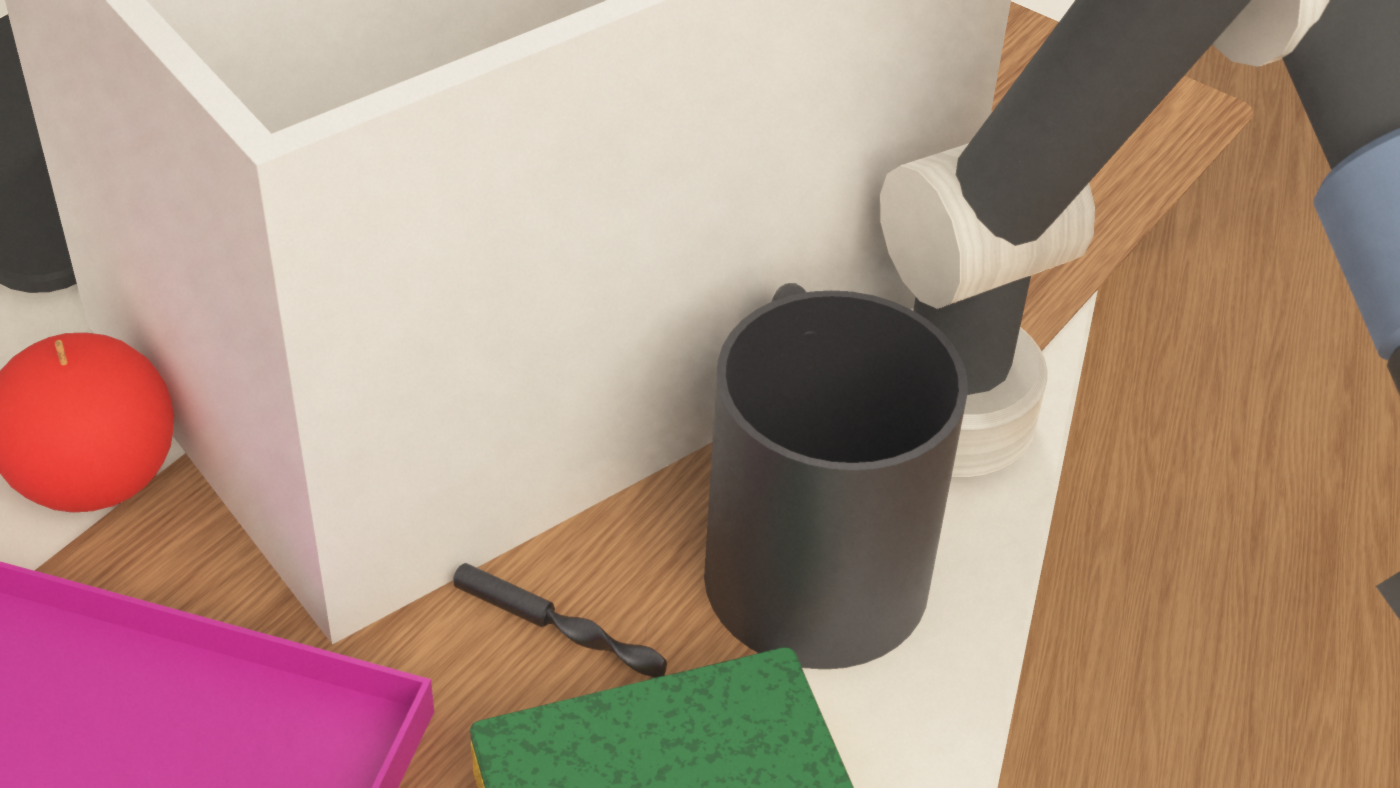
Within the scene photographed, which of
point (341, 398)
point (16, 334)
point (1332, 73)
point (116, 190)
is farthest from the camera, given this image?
point (16, 334)

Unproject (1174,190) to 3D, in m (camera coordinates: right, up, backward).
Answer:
(0.216, 0.092, -0.904)

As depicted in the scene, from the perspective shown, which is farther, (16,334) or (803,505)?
(16,334)

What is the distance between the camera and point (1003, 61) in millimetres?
967

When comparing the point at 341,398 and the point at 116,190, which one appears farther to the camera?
the point at 116,190

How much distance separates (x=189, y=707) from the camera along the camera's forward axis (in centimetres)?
68.6

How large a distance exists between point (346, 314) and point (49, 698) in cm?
18.9

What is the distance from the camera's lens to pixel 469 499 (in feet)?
2.324

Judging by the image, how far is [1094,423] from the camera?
5.764ft

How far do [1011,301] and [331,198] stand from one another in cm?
27.0

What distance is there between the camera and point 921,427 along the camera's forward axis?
710mm

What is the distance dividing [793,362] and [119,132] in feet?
0.796

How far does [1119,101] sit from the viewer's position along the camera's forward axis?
23.90 inches

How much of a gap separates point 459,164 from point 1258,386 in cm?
132.8

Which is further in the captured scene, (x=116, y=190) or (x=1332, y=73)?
(x=116, y=190)

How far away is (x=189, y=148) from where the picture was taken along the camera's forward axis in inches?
23.52

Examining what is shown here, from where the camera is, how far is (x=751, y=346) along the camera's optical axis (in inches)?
27.12

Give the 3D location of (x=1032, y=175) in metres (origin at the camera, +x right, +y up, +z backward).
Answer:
(0.110, 0.072, -0.656)

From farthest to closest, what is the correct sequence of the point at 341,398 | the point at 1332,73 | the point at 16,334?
the point at 16,334, the point at 341,398, the point at 1332,73

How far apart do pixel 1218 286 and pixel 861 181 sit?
122.7 cm

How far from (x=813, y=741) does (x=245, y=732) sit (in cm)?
19.4

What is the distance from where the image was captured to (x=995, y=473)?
30.78 inches

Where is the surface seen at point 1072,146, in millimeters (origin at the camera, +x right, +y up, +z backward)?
(119, 79, -634)
